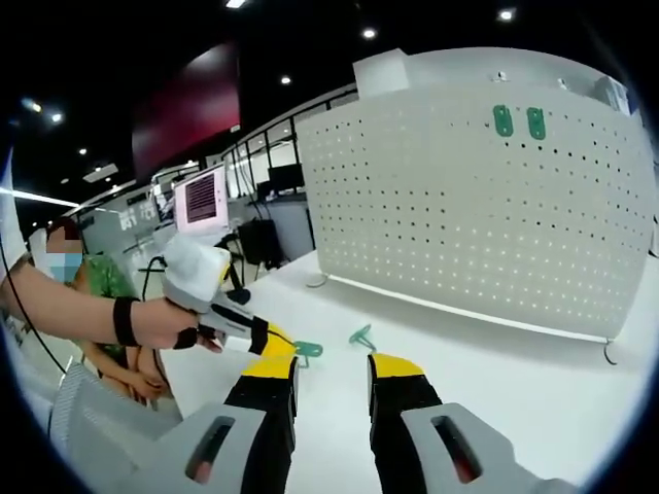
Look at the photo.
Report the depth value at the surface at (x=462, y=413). About 4.5cm
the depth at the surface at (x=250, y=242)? About 261.4cm
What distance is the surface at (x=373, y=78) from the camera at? About 203.2cm
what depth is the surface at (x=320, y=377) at About 26.5cm
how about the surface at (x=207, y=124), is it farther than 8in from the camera Yes
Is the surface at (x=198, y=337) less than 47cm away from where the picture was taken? Yes
